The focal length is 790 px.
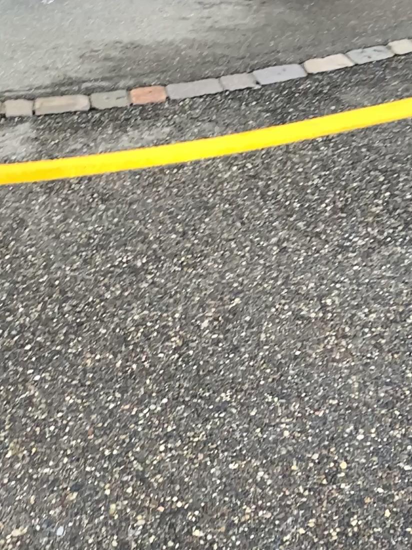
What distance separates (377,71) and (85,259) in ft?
6.37

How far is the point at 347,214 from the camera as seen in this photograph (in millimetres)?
2786

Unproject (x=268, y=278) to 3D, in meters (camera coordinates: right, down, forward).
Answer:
(0.20, 0.01, 2.48)

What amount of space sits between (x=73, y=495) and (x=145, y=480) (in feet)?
0.55

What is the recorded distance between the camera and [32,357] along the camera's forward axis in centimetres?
223

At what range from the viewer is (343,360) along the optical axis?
2158 millimetres

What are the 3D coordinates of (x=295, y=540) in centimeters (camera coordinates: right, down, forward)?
(19, 57, 169)

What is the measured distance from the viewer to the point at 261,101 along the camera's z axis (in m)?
3.60

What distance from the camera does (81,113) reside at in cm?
355

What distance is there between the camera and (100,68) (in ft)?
13.0

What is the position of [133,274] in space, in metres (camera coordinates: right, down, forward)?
(-0.23, 0.00, 2.53)

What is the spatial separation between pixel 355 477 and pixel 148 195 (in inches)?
57.1

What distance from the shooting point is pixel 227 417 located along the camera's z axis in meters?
2.00

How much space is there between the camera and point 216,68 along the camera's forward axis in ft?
12.9

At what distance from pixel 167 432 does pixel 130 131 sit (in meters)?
1.74

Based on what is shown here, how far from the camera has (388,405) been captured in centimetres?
202
